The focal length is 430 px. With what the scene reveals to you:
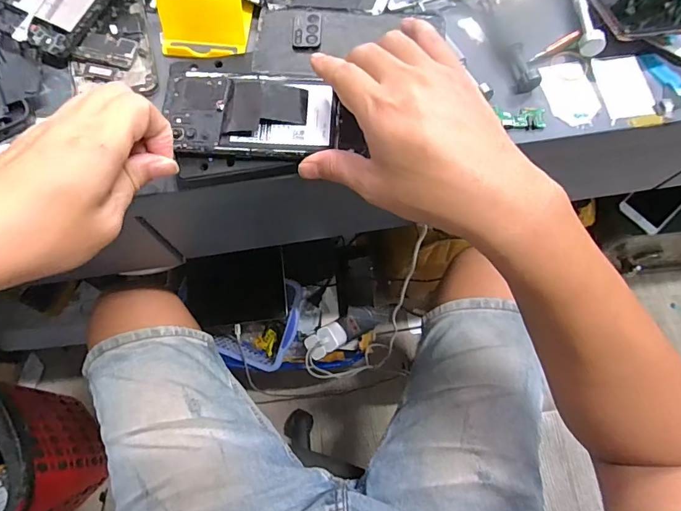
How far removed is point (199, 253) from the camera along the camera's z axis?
0.770m

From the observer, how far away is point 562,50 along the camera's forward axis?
1.191 feet

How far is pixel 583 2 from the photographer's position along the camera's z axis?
37.3cm

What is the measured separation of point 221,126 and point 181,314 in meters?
0.302

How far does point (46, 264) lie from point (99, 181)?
55 millimetres

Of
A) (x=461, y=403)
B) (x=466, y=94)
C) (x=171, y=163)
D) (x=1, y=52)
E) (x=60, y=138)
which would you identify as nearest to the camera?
(x=60, y=138)

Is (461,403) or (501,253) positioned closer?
(501,253)

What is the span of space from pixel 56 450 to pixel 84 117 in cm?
72.0

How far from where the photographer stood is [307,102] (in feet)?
1.071

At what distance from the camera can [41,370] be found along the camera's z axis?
3.244 ft

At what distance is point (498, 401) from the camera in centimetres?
45.9

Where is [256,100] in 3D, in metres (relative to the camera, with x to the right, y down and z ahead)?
(-0.064, -0.119, 0.326)

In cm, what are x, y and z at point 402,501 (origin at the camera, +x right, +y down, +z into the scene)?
(6.7, 26.7, 46.4)

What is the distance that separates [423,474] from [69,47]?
21.00 inches

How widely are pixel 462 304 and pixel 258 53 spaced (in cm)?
34.9

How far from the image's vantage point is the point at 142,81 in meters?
0.359

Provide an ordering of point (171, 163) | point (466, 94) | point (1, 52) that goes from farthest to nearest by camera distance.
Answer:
point (1, 52) > point (171, 163) > point (466, 94)

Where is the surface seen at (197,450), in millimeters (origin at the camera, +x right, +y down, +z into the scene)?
(-152, 208, 453)

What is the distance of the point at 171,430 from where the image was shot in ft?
1.489

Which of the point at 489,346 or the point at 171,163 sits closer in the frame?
the point at 171,163

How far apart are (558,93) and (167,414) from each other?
491 millimetres

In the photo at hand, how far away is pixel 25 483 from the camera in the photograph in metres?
0.598

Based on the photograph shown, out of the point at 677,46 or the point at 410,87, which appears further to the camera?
the point at 677,46
